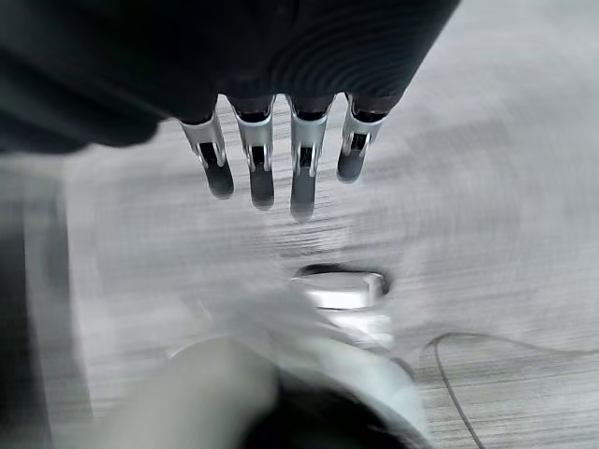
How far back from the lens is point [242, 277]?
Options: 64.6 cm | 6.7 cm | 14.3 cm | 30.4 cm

64.6 cm

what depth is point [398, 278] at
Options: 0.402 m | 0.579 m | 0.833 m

0.579 m

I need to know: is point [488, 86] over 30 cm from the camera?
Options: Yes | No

Yes

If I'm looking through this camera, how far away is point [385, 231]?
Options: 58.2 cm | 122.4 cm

58.2 cm

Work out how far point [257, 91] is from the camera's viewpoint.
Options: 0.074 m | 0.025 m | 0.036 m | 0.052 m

0.074 m

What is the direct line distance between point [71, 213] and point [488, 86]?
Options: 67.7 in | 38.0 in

38.0 in

